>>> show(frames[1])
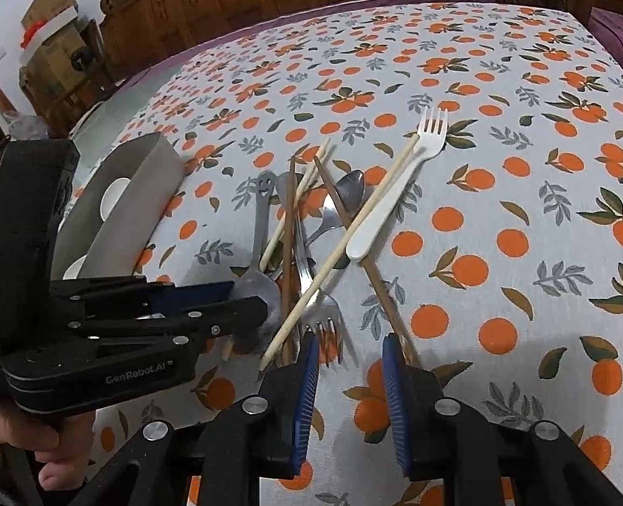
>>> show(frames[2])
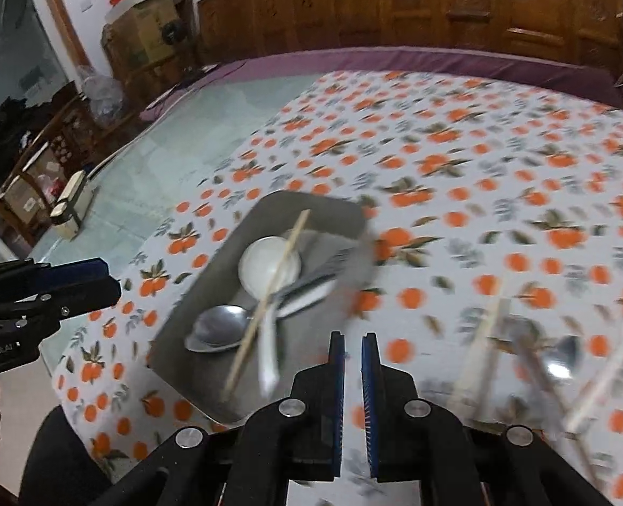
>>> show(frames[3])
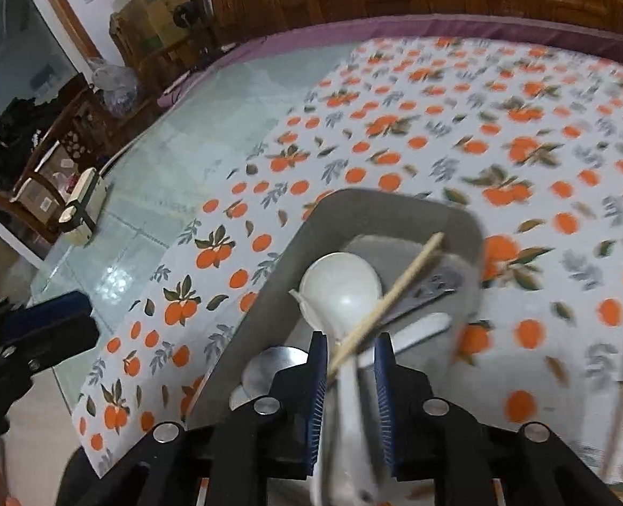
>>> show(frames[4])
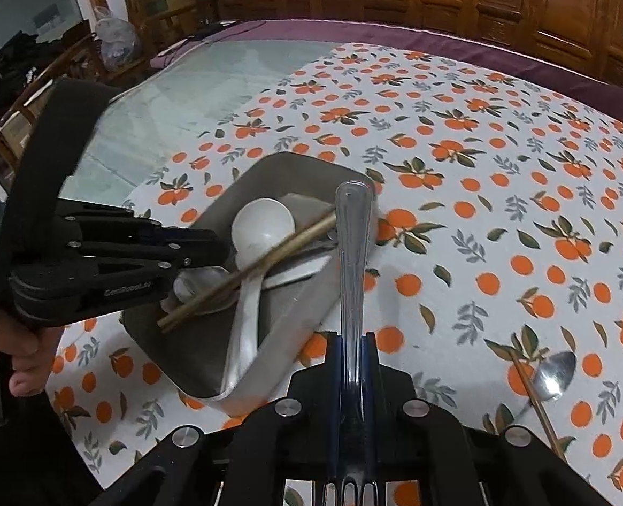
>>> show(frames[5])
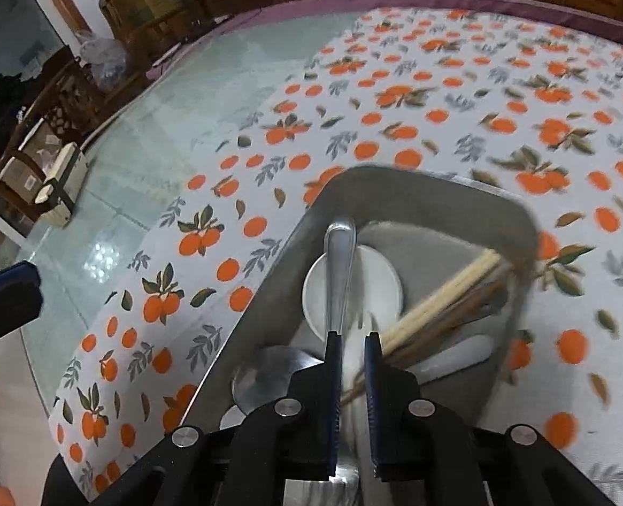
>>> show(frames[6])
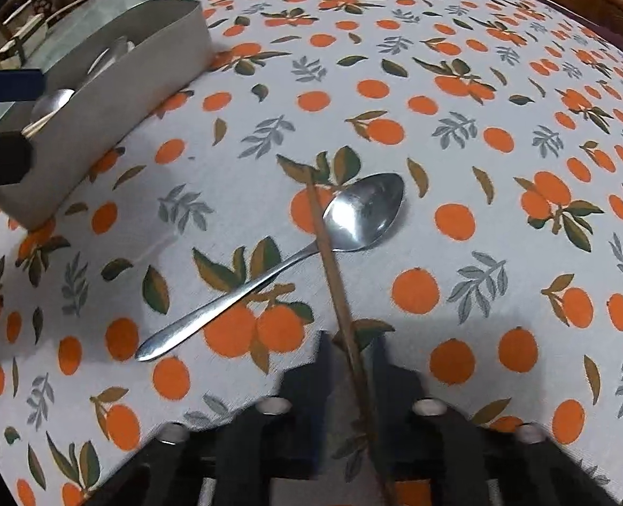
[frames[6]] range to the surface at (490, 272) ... 0.135 m.
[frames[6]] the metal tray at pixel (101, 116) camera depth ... 0.173 m.
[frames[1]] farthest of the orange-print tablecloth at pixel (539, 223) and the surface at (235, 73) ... The surface at (235, 73).
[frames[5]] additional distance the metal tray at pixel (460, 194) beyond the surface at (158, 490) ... 0.109 m.
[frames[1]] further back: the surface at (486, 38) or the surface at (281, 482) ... The surface at (486, 38).
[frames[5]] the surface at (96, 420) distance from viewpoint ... 0.224 m.
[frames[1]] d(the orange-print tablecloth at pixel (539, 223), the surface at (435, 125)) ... 0.125 m.
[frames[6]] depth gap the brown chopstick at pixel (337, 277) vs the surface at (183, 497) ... 0.089 m.
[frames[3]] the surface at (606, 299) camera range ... 0.159 m.
